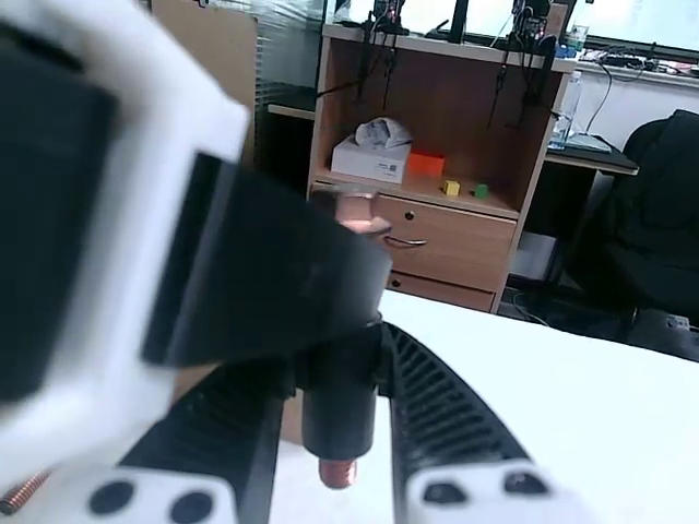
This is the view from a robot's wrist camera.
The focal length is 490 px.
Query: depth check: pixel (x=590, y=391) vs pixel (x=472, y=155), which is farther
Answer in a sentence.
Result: Of the two, pixel (x=590, y=391) and pixel (x=472, y=155), the farther is pixel (x=472, y=155).
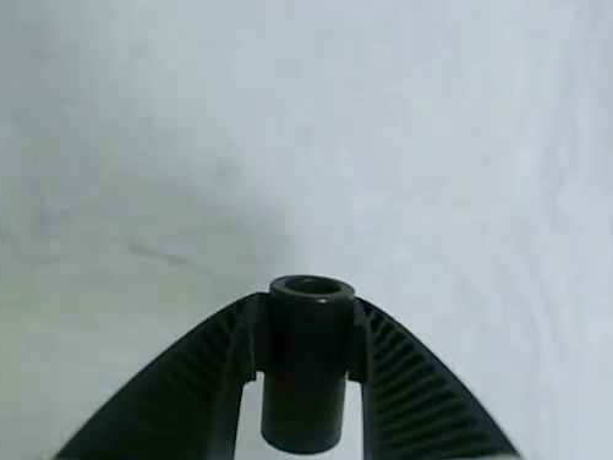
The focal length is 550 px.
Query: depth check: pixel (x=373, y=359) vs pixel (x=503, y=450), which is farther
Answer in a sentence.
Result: Of the two, pixel (x=373, y=359) and pixel (x=503, y=450), the farther is pixel (x=373, y=359).
